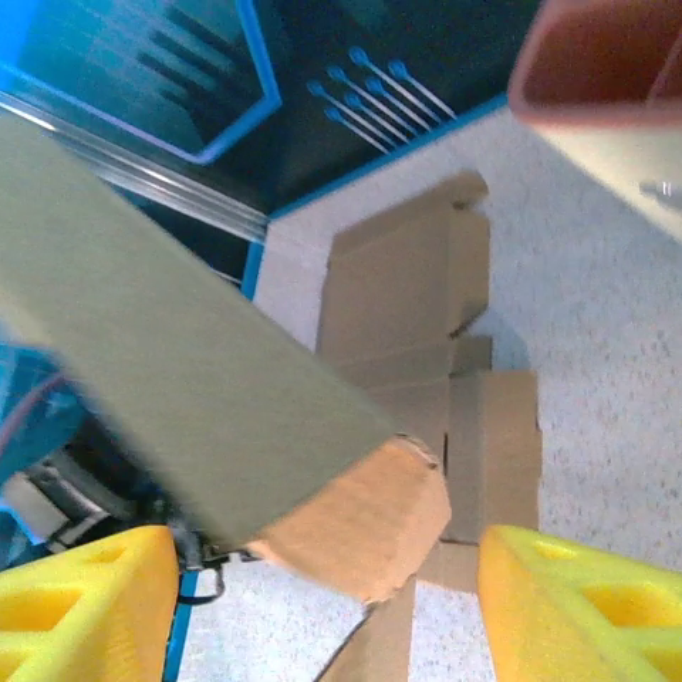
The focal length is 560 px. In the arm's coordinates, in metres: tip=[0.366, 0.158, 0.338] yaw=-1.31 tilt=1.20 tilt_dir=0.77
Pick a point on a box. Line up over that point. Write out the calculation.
Box: pixel (357, 517)
Where the gripper would land: right of the picture
Error right in the picture ≈ -0.013 m
Error up in the picture ≈ 0.011 m
Picture right, in the arm's axes = (cos(yaw), sin(yaw)) = (cos(-1.31), sin(-1.31)) = (0.258, -0.966)
Picture up, in the arm's axes = (-sin(yaw), cos(yaw)) = (0.966, 0.258)
Move = error right × picture right + error up × picture up = -0.013 × (0.258, -0.966) + 0.011 × (0.966, 0.258) = (0.007, 0.015) m
Goal = tip + move = (0.366, 0.158) + (0.007, 0.015) = (0.373, 0.173) m
Distance to move = √(0.007² + 0.015²) = 0.017 m
Lined up before moving (within 0.02 m)? 0.017 < 0.02, so yes
